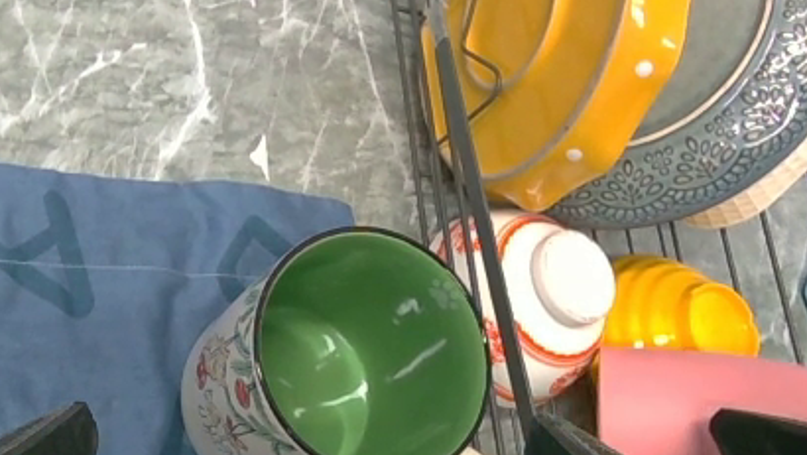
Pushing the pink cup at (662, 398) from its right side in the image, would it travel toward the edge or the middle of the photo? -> the middle
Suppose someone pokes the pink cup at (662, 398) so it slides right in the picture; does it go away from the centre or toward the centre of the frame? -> away from the centre
